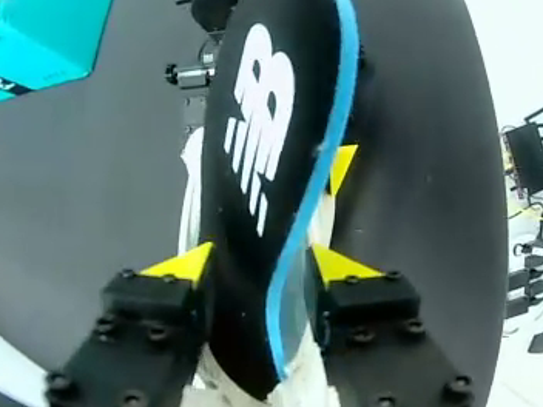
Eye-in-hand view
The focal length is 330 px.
Is the spot at (13, 114) at a shallower depth than the spot at (482, 276)? No
Which sits closer to the camera, the spot at (16, 193) or the spot at (355, 356), in this frame? The spot at (355, 356) is closest.
Looking at this photo, is the spot at (30, 233) or the spot at (400, 107) farther from where the picture was taken? The spot at (30, 233) is further away.
